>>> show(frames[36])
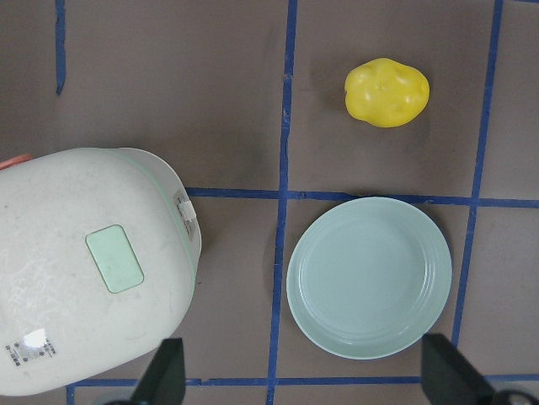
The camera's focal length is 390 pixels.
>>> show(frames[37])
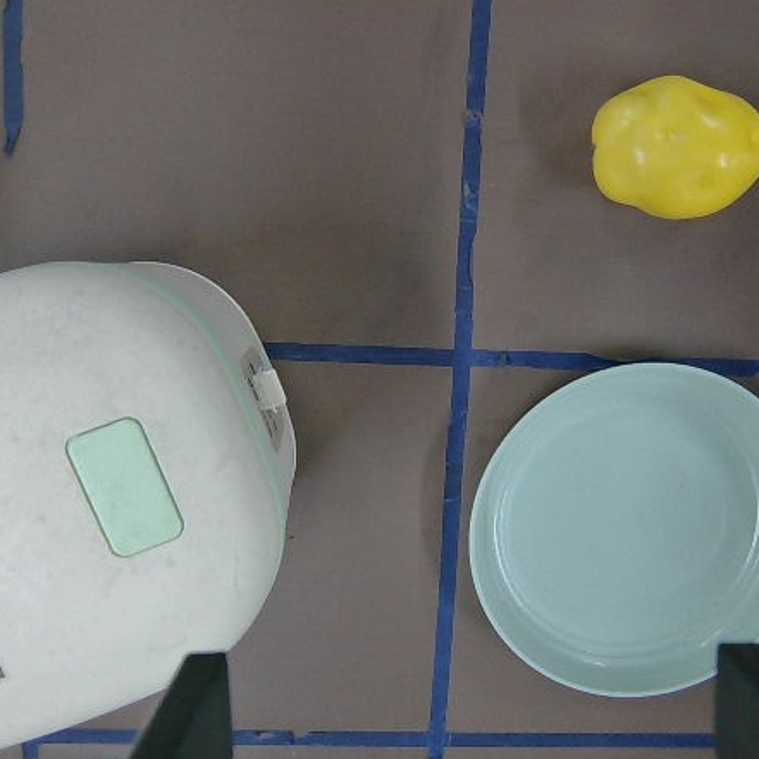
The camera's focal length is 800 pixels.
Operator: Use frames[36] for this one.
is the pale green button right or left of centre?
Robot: left
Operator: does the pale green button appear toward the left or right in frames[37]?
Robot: left
